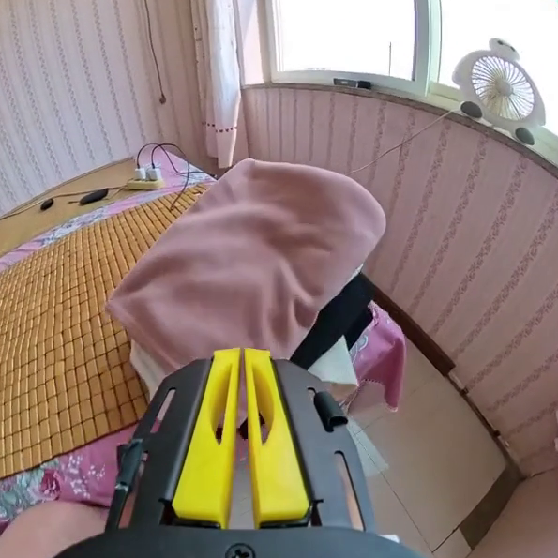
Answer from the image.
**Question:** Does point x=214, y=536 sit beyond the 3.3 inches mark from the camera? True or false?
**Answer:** false

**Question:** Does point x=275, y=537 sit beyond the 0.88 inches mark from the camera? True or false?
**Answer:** true

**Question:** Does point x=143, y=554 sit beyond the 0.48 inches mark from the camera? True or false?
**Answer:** true

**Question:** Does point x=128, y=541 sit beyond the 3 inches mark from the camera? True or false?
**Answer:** false

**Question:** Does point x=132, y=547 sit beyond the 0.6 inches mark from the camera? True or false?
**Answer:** true

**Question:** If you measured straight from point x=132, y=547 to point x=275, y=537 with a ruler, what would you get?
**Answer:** about 31 millimetres

